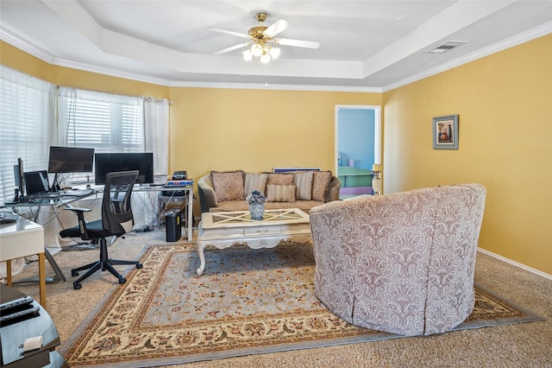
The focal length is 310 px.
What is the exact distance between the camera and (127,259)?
12.3ft

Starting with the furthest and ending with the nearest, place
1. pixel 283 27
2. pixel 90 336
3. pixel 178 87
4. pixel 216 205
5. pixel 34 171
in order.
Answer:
pixel 178 87
pixel 216 205
pixel 34 171
pixel 283 27
pixel 90 336

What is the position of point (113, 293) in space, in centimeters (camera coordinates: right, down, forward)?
(-146, 98, 282)

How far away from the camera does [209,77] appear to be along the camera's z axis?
526 centimetres

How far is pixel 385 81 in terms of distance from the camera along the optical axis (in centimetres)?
562

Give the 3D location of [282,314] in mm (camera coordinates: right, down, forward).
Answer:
(50, 1007, 2436)

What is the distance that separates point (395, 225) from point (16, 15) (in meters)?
3.74

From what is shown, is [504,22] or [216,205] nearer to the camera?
[504,22]

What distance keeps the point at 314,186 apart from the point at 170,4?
3280 mm

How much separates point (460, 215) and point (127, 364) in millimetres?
2253

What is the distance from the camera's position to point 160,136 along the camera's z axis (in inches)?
210

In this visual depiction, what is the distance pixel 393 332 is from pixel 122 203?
110 inches

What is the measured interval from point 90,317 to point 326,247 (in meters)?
1.87

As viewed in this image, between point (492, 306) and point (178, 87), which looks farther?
point (178, 87)

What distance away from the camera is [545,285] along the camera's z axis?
2.95 metres

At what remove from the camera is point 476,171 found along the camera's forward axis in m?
3.97

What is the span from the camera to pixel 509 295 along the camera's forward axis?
2.72 metres

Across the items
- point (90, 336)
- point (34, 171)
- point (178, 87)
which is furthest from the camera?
point (178, 87)

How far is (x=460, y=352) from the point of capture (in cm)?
196

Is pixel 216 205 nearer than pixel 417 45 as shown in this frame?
No

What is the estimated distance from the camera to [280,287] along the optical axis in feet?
9.61

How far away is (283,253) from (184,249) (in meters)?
1.31

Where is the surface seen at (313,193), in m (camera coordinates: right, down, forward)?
(0.63, 0.15, 5.28)
